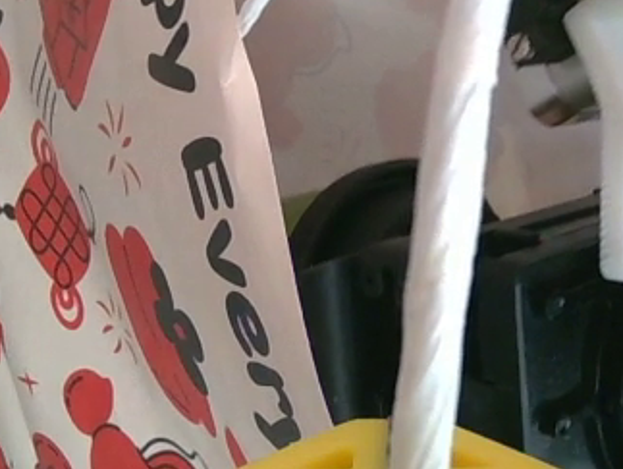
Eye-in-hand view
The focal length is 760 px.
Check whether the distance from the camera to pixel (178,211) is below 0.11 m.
No.
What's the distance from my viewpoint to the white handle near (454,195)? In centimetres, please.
The z-distance from the camera to the white handle near (454,195) is 7.0 cm.
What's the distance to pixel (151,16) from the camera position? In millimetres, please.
The distance between the lens and pixel (151,16) is 154 mm.
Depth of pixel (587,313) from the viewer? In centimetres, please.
From the lens, pixel (587,313) is about 14.0 cm away.
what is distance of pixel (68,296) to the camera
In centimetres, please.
Pixel (68,296) appears at a camera distance of 22.9 cm.
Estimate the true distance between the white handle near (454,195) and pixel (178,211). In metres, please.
The actual distance between the white handle near (454,195) and pixel (178,211) is close to 0.099 m.
